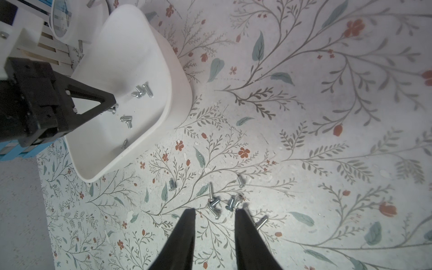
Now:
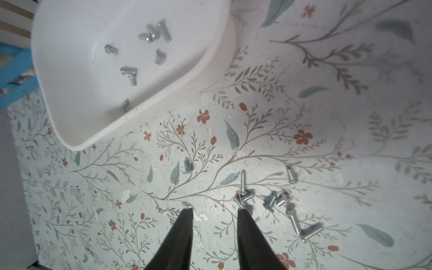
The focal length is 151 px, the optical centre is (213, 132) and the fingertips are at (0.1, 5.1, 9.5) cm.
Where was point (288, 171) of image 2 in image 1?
[238, 178]
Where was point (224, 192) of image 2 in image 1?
[200, 201]
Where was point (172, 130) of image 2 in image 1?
[159, 158]
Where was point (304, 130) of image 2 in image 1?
[244, 147]
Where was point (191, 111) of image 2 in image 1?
[171, 142]
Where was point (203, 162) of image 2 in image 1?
[183, 180]
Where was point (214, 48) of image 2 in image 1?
[169, 98]
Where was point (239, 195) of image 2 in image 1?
[209, 202]
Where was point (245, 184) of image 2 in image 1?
[213, 193]
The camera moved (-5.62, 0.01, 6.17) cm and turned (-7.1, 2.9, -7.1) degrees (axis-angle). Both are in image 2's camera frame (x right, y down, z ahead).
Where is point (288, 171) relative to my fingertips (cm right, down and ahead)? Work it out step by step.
In image 1: (238, 178)
Lens distortion: small
Without the rotation = (238, 178) rotated by (7.1, -2.9, 7.1) degrees = (225, 160)
Shift in x = 225 − 288 = -63 px
Pixels from centre = 225 − 213 = 12 px
Depth = (focal length × move right − pixels from centre × move ahead) / shift = (151 × (-5.62) − 12 × 6.17) / (-63) = (-848.62 − 74.04) / (-63) = -922.66 / (-63) = 14.6 cm
Right of the camera ≈ 7.2 cm
Down from the camera ≈ 3.5 cm
Offset = (right, down, depth) − fingertips = (7.2, 3.5, 14.6) − (0.1, 5.1, 9.5) = (7.1, -1.6, 5.1) cm
Between the fingers? no
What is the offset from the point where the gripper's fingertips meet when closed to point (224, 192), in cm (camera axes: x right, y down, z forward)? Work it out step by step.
In image 1: (200, 201)
Lens distortion: small
Without the rotation = (200, 201) rotated by (7.1, -2.9, 7.1) degrees = (186, 177)
Shift in x = 186 − 224 = -38 px
Pixels from centre = 186 − 213 = -27 px
Depth = (focal length × move right − pixels from centre × move ahead) / shift = (151 × (-5.62) − (-27) × 6.17) / (-38) = (-848.62 − (-166.59)) / (-38) = -682.03 / (-38) = 17.9 cm
Right of the camera ≈ 1.2 cm
Down from the camera ≈ 6.6 cm
Offset = (right, down, depth) − fingertips = (1.2, 6.6, 17.9) − (0.1, 5.1, 9.5) = (1.1, 1.5, 8.4) cm
Between the fingers? no
